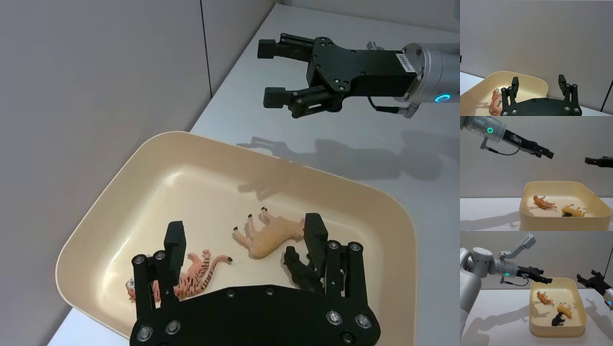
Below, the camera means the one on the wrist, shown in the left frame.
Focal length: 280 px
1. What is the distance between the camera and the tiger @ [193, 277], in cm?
Along the camera's viewing axis, the tiger @ [193, 277] is 34.5 cm out.
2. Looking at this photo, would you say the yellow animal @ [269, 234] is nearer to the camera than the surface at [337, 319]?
nope
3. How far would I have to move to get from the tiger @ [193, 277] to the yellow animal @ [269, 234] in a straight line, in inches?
The vector from the tiger @ [193, 277] to the yellow animal @ [269, 234] has a length of 4.5 in.
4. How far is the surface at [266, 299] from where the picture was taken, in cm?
The distance between the lens and the surface at [266, 299] is 11.8 cm.
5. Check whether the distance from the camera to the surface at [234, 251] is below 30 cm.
nope
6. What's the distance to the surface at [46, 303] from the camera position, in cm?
Looking through the camera, the surface at [46, 303] is about 30.5 cm away.
